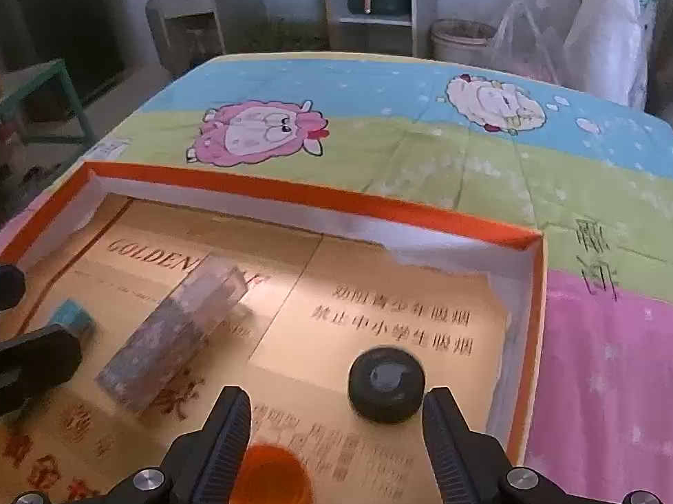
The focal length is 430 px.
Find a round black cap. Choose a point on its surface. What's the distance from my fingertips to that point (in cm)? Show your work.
Where the fingertips would meet: at (343, 403), depth: about 12.9 cm
Round black cap: at (387, 375), depth: about 15.6 cm
Ahead = object depth - fingertip depth = 15.6 - 12.9 = 2.7 cm
Right of the fingertips: about 1.7 cm
Down from the fingertips: about -0.3 cm
Straight-line distance = sqrt(ahead^2 + right^2 + down^2) = sqrt(2.7^2 + 1.7^2 + (-0.3)^2) = 3.2 cm
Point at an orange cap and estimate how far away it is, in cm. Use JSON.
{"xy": [272, 494], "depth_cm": 13.5}
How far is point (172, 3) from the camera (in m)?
1.454
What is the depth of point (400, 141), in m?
0.287
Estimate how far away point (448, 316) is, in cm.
18.5
